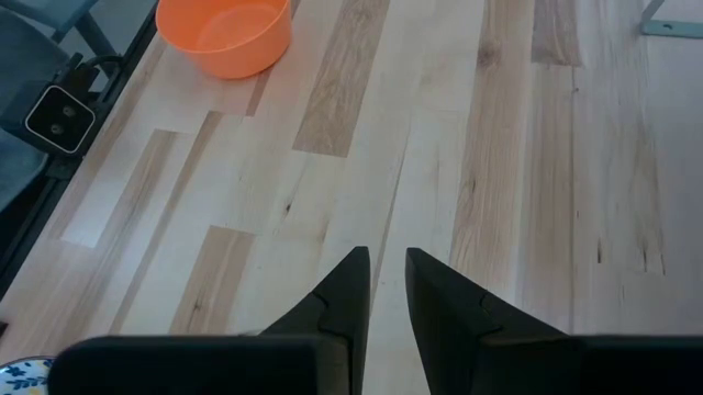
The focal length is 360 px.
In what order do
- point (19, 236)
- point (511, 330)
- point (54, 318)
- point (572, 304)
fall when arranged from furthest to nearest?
point (19, 236) > point (54, 318) > point (572, 304) > point (511, 330)

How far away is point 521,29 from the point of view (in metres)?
0.31

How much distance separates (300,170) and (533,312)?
18.9cm

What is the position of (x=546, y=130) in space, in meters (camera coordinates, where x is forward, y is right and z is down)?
(0.269, 0.149, -0.054)

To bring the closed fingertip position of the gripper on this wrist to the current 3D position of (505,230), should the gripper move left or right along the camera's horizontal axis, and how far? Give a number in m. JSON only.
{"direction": "right", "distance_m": 0.095}

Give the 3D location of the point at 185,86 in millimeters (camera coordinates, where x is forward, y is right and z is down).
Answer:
(330, -155, -107)

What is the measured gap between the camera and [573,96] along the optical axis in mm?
278

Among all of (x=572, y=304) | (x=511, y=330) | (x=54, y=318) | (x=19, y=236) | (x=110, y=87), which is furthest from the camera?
(x=110, y=87)

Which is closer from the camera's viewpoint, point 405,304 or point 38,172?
point 405,304

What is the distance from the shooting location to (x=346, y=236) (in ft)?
0.83

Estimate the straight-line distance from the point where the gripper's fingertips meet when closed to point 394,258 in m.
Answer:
0.14

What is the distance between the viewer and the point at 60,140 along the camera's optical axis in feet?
0.94

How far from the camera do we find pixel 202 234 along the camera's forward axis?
0.875ft

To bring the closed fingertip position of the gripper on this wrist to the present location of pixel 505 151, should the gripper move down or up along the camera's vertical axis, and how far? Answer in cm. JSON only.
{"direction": "up", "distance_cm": 5.5}

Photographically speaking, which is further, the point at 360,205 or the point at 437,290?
the point at 360,205

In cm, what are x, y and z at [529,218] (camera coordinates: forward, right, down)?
(24.3, 12.3, 1.2)

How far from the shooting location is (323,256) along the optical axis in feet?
0.82

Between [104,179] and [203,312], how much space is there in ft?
0.50

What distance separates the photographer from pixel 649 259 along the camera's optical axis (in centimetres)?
22.4

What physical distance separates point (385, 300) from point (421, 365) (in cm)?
4.4

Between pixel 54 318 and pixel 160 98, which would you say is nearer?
pixel 54 318

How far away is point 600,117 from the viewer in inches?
10.53

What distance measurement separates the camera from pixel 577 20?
30.7cm

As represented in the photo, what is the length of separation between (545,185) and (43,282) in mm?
378

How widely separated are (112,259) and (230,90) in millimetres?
170

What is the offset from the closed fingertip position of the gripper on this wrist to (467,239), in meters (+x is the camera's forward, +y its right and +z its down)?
(0.133, 0.069, 0.008)

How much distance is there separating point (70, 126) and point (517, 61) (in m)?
0.38
